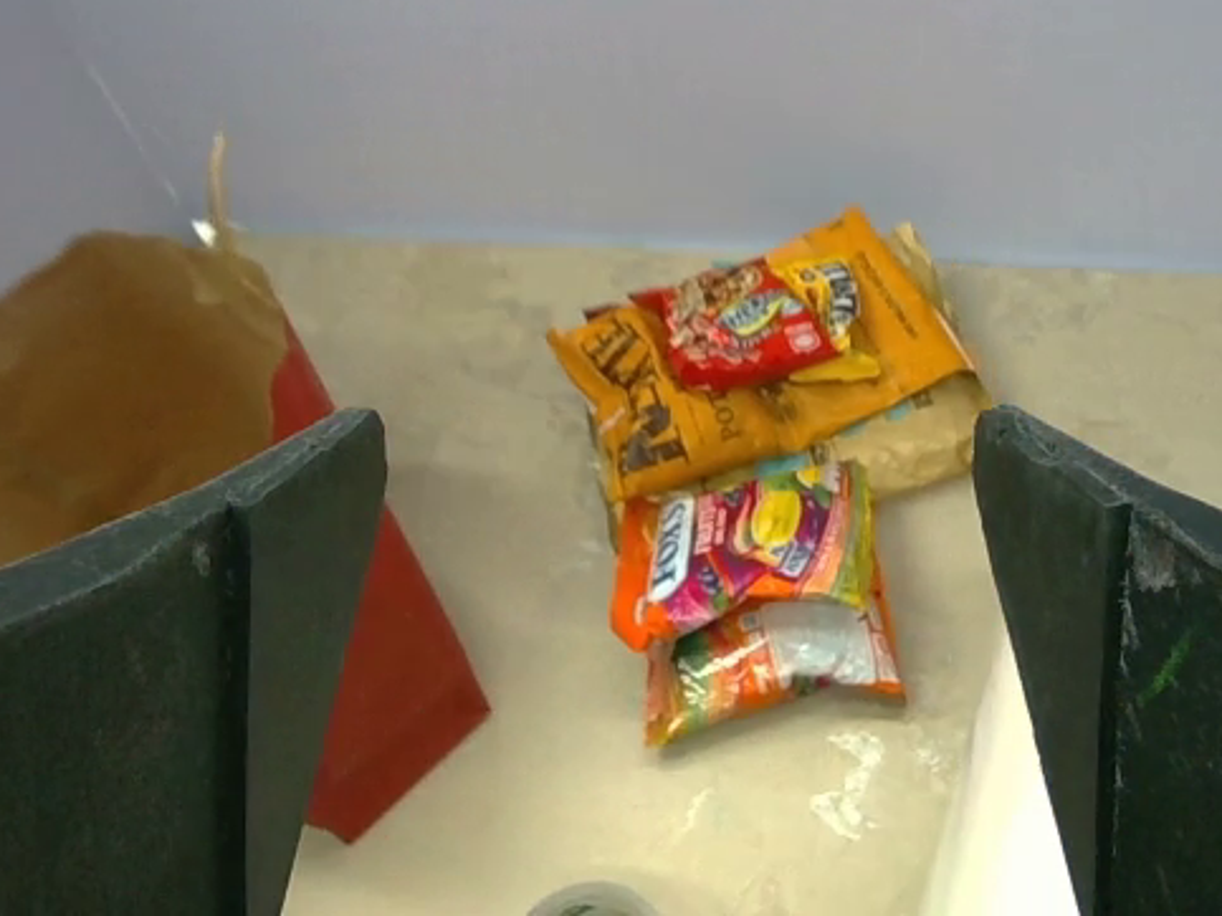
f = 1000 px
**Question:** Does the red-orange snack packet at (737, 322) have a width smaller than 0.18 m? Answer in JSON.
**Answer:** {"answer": true}

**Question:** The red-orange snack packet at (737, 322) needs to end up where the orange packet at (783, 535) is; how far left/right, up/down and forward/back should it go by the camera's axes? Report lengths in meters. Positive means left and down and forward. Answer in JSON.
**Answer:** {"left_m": -0.02, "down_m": 0.13, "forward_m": -0.11}

